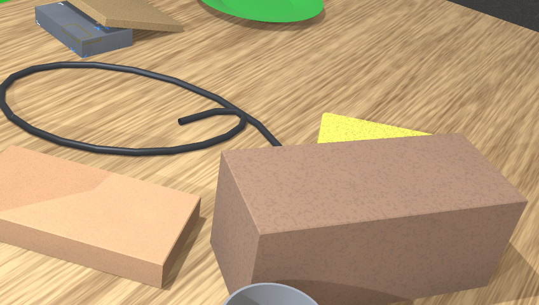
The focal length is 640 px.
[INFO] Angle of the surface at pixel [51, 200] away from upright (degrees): 90 deg
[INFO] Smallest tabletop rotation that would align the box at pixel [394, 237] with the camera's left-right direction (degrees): 19 deg
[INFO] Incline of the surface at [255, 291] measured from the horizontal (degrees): 89 deg
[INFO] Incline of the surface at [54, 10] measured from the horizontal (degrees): 0 deg
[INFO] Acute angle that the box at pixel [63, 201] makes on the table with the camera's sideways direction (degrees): 14 deg
